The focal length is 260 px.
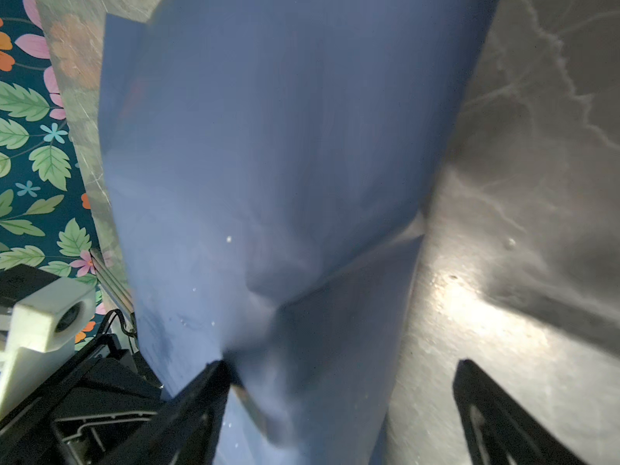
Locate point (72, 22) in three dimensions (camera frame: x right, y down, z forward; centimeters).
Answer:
(-27.0, -22.7, 32.8)

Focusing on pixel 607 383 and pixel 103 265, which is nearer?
pixel 607 383

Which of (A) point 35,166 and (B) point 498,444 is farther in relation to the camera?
(A) point 35,166

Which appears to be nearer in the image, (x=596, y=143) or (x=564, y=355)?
(x=596, y=143)

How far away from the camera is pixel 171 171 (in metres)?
0.078

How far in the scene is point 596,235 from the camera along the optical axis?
7.5cm

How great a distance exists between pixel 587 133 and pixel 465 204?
0.136 ft

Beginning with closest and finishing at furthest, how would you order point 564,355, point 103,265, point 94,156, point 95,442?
point 564,355 < point 95,442 < point 94,156 < point 103,265

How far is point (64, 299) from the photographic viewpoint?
18.4 cm

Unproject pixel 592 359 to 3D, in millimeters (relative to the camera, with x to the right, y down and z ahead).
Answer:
(105, 45, 85)

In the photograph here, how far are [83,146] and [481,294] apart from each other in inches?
22.12

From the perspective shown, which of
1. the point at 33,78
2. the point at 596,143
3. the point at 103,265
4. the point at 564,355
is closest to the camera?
the point at 596,143

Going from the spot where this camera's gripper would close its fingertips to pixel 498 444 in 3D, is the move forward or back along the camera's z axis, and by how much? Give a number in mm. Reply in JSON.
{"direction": "back", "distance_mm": 18}

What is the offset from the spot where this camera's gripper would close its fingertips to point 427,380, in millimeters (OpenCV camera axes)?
(54, 28, 41)

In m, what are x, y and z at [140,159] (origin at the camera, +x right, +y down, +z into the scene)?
(-0.050, -0.021, 0.084)

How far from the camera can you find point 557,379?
0.094 metres

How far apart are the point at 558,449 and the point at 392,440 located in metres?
0.132

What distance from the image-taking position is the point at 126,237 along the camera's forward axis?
5.05 inches

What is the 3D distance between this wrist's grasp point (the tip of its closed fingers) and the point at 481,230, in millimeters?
77

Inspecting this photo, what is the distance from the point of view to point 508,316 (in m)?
0.101

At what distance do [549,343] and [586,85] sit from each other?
88 millimetres

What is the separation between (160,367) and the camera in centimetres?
15.8

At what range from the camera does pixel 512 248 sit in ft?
0.305

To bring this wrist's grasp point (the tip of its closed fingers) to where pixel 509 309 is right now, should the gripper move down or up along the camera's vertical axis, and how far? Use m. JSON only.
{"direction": "up", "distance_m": 0.018}

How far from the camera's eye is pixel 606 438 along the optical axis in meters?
0.089

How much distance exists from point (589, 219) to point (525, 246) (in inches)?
0.80
